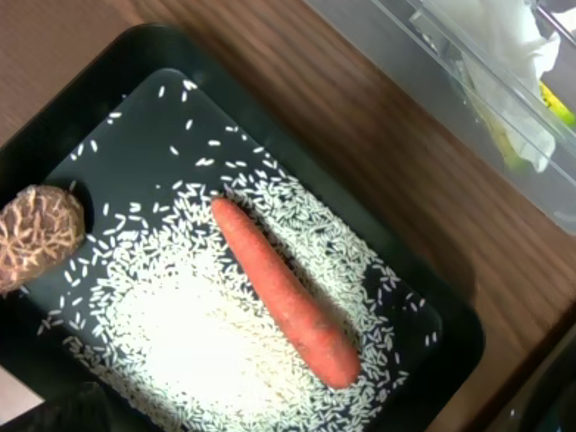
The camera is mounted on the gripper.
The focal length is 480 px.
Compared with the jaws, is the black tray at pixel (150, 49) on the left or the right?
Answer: Left.
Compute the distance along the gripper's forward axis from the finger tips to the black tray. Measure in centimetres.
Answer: 21.7 centimetres.
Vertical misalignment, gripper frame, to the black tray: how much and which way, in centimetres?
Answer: Up: 4.9 centimetres.
